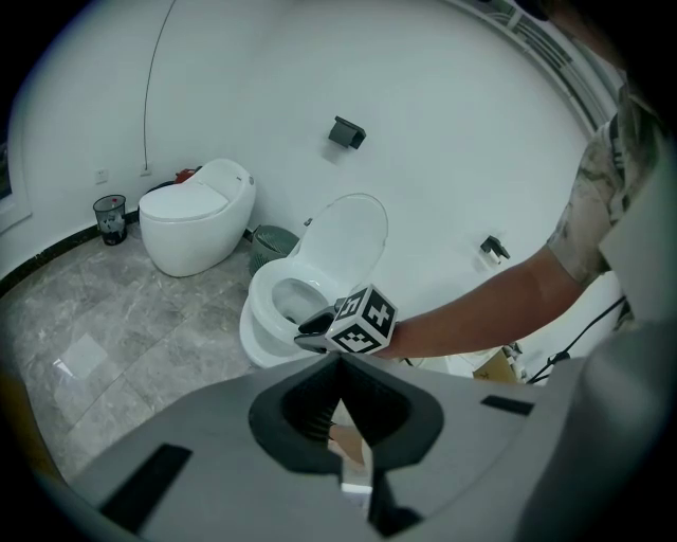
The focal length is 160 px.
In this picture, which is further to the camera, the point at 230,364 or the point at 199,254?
the point at 199,254

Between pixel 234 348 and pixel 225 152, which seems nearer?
pixel 234 348

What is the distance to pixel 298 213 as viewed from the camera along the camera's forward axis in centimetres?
108.9

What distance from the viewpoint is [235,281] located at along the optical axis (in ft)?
3.13

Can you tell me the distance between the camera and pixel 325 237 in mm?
724

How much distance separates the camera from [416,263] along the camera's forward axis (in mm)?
1009

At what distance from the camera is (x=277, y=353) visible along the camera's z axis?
411 millimetres

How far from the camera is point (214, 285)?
2.753 ft

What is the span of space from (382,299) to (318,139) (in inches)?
42.36

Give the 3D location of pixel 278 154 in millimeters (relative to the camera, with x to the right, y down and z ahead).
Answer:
(-418, -820, 927)

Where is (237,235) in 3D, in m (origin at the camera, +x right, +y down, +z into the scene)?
(-0.666, -0.237, 0.936)

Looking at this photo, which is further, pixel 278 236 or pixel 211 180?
pixel 278 236

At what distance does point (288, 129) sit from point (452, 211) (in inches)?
46.35

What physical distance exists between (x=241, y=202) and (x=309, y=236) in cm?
47.6

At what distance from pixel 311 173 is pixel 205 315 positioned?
1059mm

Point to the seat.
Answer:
[263,292]

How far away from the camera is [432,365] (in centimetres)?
85.3

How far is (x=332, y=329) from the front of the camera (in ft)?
0.70
